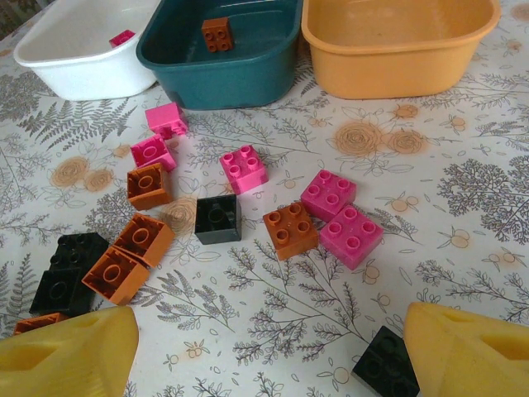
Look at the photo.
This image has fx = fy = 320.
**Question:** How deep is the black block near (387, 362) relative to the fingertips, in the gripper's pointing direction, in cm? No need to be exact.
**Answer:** 5 cm

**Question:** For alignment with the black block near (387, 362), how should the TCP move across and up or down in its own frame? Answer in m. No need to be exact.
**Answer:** right by 0.06 m; down by 0.08 m

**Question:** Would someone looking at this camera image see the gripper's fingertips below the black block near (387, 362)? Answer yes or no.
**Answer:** no

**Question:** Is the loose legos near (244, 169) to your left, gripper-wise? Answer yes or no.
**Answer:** yes

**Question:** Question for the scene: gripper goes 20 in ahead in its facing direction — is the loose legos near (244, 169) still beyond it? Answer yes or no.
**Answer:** no

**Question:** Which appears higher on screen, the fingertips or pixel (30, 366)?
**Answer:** the fingertips

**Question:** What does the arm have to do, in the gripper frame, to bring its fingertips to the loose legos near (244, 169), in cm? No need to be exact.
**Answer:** left by 2 cm; down by 2 cm; forward by 19 cm

